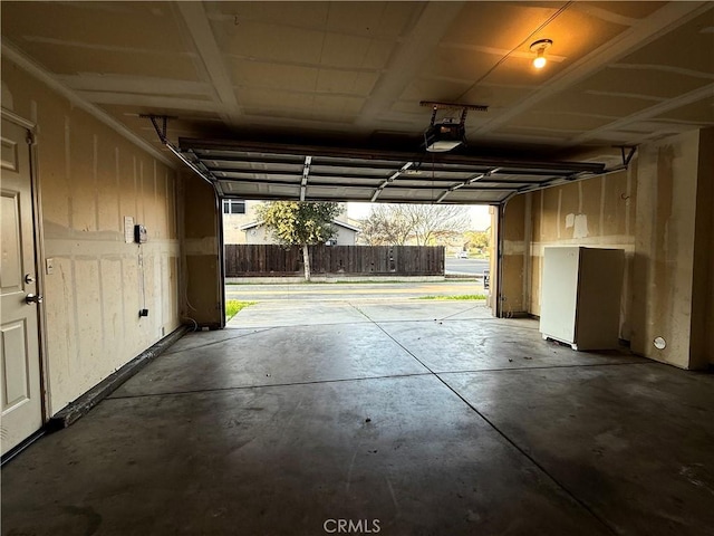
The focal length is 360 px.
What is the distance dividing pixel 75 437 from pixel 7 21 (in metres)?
2.72

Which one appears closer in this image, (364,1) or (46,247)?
(364,1)

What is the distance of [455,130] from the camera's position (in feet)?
11.5

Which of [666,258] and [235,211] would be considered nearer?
[666,258]

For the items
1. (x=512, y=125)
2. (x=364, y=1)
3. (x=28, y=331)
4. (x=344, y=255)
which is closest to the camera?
(x=364, y=1)

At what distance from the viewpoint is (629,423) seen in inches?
113

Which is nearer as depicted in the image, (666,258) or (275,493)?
(275,493)

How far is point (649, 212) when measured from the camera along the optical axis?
178 inches

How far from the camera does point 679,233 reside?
4164 mm

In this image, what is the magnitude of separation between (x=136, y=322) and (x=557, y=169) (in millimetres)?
5614

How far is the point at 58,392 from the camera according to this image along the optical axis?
2896mm

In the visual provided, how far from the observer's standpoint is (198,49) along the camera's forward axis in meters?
2.40

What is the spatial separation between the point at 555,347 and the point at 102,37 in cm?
586

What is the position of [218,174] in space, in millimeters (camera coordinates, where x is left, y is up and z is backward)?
(1997, 1339, -5234)

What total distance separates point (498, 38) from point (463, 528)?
2.78 meters

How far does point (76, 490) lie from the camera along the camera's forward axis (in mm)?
2088

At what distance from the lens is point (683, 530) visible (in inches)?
70.7

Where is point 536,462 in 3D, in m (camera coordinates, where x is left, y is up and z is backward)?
(-1.16, -1.26, -2.36)

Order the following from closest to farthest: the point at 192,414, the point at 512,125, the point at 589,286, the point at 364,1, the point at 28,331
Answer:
the point at 364,1, the point at 28,331, the point at 192,414, the point at 512,125, the point at 589,286

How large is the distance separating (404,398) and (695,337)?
3467 millimetres

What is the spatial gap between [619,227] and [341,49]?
5026 mm

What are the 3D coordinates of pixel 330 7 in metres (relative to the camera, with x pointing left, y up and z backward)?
(0.14, 1.42, -1.98)

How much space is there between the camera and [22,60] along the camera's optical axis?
8.17 feet
